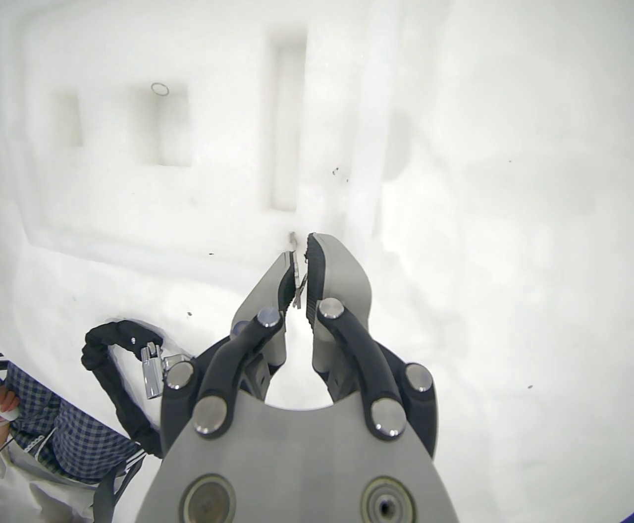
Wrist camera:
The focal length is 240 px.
- Depth difference? the spot at pixel (165, 217) vs. the spot at pixel (409, 385). Give it in cm.
= 10.4
- What depth would a depth sensor at the camera report for the spot at pixel (83, 388), in cm?
= 33.6
- So which is further, the spot at pixel (400, 277) or the spot at pixel (416, 78)?
= spot at pixel (400, 277)
- What's the as-the-crow-flies distance from the spot at pixel (221, 432) to the spot at pixel (416, 78), in cm?
= 18.4
- In three-dimensional space, how far apart are the spot at pixel (400, 277) and the spot at pixel (409, 385), in cm?
= 11.6
- How far apart, point to point, are the spot at pixel (83, 388) and the spot at pixel (165, 217), in cm?
= 37.5
- Is the spot at pixel (221, 432) less than 8cm out from the lens?
= yes
- Depth reading at the spot at pixel (190, 320), in cm?
= 23.5
